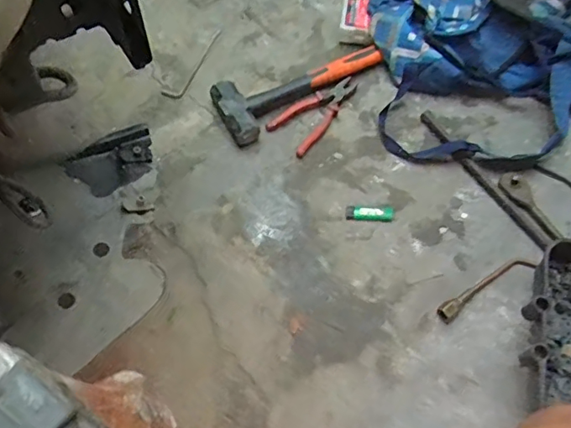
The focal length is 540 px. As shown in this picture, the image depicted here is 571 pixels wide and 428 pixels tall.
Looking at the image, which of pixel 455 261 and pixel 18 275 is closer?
pixel 18 275

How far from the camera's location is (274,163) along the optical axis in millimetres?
970

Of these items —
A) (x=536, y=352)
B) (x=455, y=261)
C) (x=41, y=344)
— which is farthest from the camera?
(x=455, y=261)

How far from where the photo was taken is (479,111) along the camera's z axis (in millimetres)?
1070

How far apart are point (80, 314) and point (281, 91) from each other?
59.4 cm

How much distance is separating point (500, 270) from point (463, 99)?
0.361m

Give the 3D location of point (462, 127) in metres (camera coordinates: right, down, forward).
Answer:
(0.349, -0.170, 1.059)

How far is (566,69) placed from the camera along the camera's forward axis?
3.663 feet

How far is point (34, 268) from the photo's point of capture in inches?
25.32

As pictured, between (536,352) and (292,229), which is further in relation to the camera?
(292,229)

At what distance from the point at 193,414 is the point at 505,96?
0.833 m

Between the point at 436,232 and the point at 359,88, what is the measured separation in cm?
31.4

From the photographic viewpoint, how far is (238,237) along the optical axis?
91.8 centimetres

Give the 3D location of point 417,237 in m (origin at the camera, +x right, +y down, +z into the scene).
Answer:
(0.227, 0.040, 0.924)

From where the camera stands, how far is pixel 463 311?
0.868 metres

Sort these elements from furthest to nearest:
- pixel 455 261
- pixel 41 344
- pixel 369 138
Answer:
pixel 369 138 → pixel 455 261 → pixel 41 344

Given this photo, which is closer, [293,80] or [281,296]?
[281,296]

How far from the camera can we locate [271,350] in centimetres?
83.2

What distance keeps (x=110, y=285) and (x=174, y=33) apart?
681mm

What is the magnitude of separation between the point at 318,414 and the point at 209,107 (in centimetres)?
57.6

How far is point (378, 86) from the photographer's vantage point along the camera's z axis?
1042 millimetres

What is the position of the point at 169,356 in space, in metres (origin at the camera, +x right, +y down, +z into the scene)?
(-0.174, 0.213, 0.813)

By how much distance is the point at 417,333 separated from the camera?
854 millimetres
